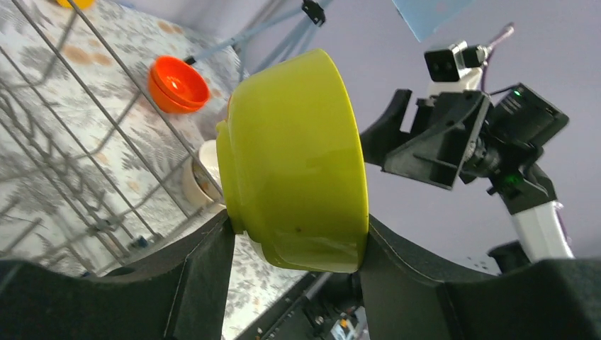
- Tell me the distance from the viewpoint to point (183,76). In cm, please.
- Looks like 59.4 centimetres.
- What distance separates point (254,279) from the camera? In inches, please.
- I'd estimate 20.6 inches.
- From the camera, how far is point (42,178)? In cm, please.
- It's roughly 36.6 centimetres from the lens.
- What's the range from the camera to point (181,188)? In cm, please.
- 51.5 centimetres.
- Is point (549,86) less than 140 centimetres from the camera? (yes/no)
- Yes
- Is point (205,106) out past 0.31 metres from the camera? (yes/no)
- Yes
